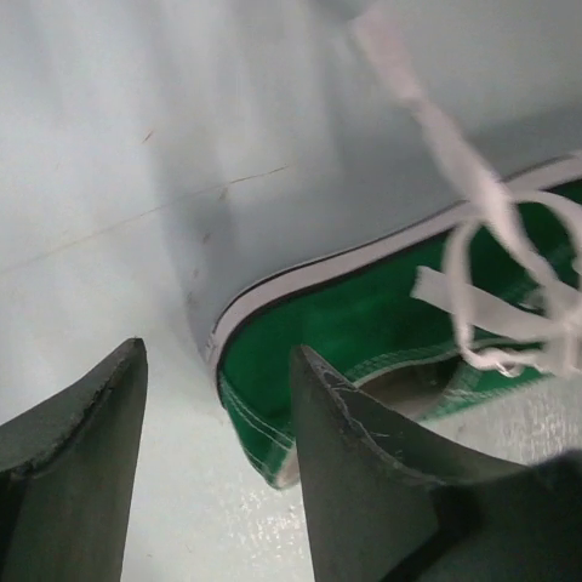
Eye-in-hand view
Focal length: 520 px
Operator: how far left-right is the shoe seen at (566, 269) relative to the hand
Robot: About 5.4 inches right.
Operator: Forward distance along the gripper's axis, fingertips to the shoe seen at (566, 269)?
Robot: Approx. 2.1 inches.
